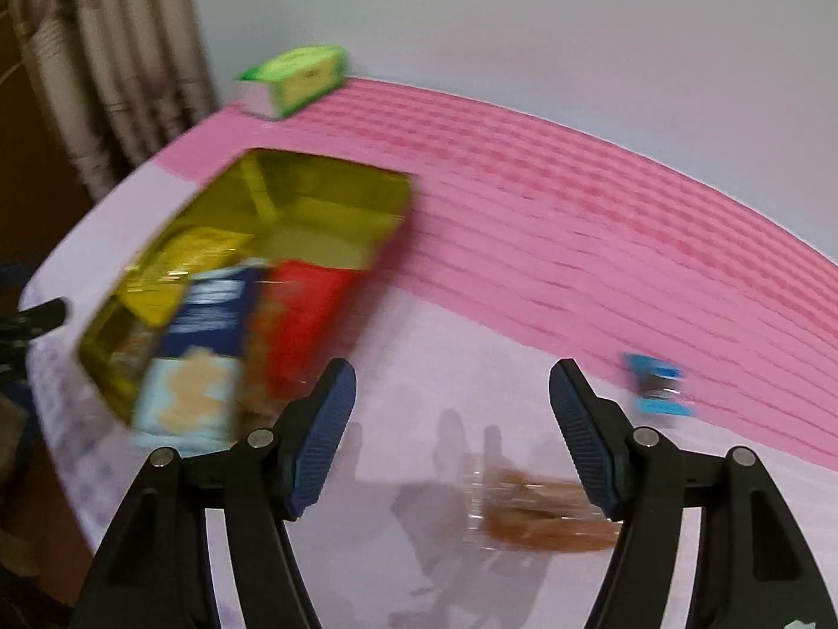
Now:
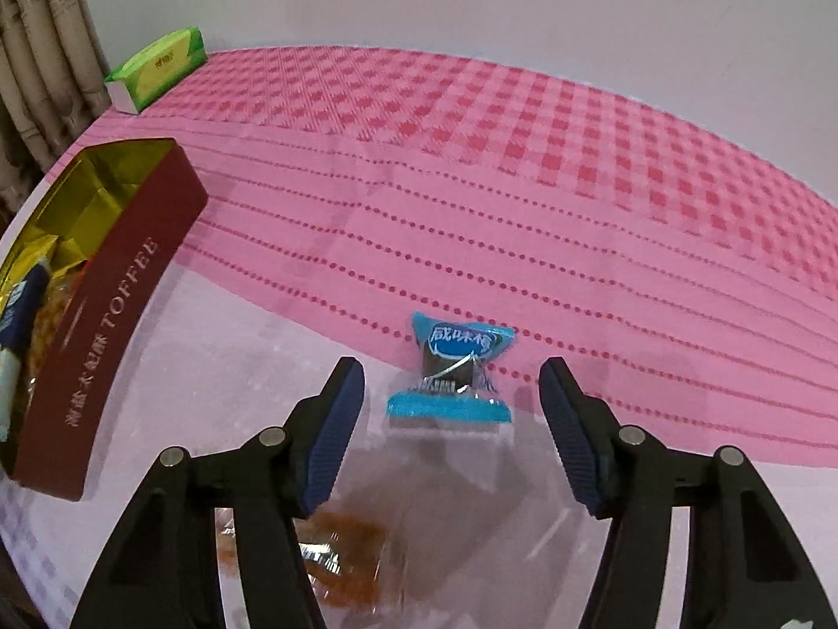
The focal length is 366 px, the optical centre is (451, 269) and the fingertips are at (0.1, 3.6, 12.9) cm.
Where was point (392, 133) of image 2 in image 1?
[578, 207]
